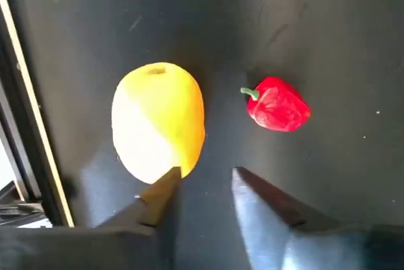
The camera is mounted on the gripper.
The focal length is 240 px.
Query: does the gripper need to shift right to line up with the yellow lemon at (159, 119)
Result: Nope
